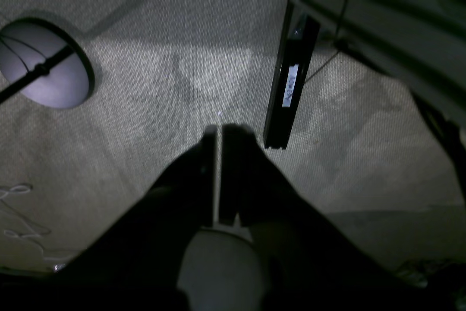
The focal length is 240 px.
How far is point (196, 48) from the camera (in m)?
0.568
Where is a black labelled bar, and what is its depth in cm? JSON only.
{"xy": [291, 86], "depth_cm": 59.2}
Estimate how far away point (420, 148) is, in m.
0.711
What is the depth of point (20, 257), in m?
1.308
